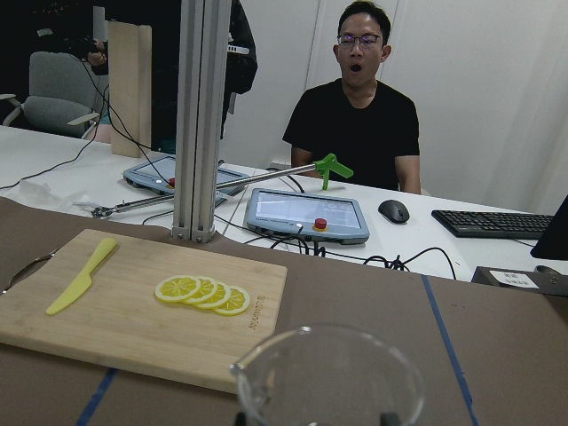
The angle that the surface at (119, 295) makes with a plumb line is 89 deg.
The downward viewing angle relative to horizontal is 26 deg.
